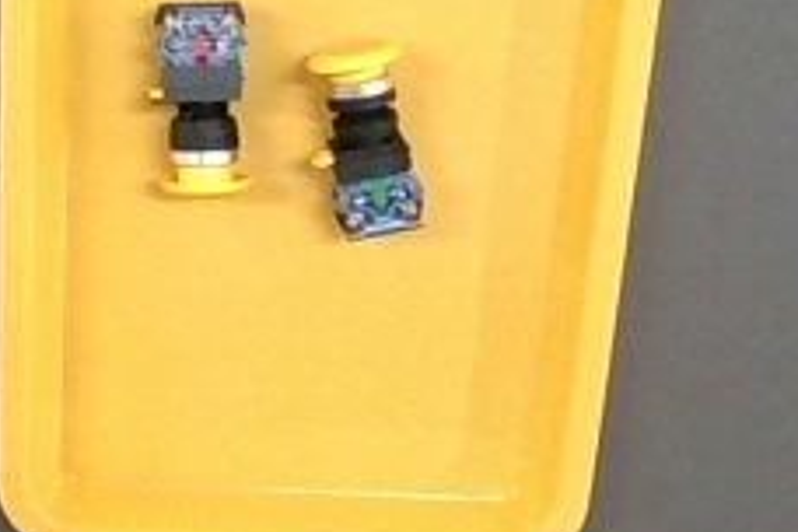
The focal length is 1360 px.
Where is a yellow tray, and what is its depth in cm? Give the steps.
Location: (236, 383)
Endpoints: (0, 159), (633, 184)
Apparent size = sqrt((633 - 0)^2 + (184 - 159)^2) = 633 px
Physical size ≈ 26.4 cm
Depth = focal length * physical size / apparent size = 1360 * 26.4 / 633 = 56.7 cm
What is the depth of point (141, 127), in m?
0.582
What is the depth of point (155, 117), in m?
0.580
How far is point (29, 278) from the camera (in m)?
0.572
